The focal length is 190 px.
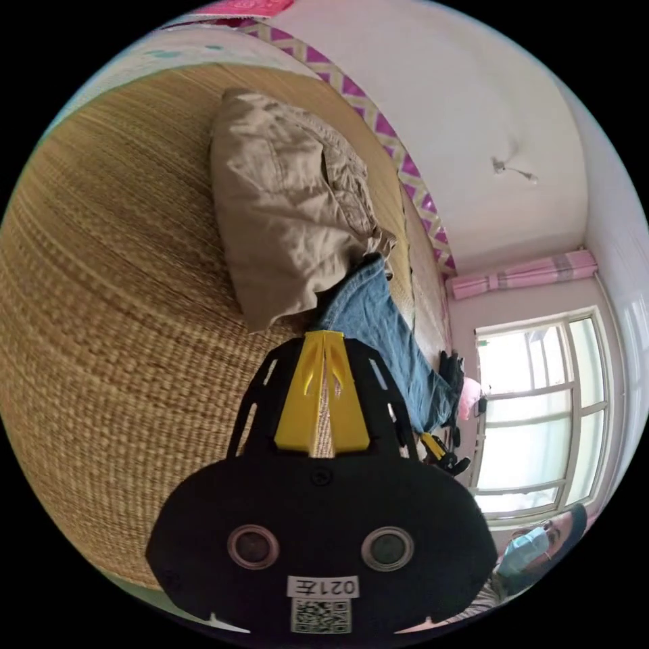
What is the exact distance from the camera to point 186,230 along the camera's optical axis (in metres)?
0.176

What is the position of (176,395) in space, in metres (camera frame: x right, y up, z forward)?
(-0.156, -0.068, 0.156)

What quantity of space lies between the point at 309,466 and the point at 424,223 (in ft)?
8.433

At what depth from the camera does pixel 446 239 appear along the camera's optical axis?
2.010 meters

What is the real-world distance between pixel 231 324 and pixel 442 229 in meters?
2.598

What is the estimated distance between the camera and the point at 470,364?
6.378 feet

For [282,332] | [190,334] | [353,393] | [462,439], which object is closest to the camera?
[353,393]

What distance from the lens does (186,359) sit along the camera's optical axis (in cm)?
17.0

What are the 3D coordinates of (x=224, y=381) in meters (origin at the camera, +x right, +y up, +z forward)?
(-0.119, -0.060, 0.200)

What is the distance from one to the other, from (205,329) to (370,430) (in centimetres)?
20.2

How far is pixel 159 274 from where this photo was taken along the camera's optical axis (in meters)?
0.153

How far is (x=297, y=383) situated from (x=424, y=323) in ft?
3.435

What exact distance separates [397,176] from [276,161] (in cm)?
182.5

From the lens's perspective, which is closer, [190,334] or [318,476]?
[318,476]

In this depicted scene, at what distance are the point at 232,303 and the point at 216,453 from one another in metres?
0.183

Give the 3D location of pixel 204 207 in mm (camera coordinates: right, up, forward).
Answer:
(-162, 163, 192)

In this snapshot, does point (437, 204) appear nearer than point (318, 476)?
No

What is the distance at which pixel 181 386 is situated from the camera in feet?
0.531

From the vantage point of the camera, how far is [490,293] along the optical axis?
2.026 metres

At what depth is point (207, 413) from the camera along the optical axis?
0.582ft

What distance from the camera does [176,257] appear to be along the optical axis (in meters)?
0.168

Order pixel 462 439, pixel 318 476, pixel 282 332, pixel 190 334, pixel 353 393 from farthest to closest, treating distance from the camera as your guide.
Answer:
1. pixel 462 439
2. pixel 282 332
3. pixel 190 334
4. pixel 353 393
5. pixel 318 476

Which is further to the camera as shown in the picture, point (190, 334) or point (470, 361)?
point (470, 361)
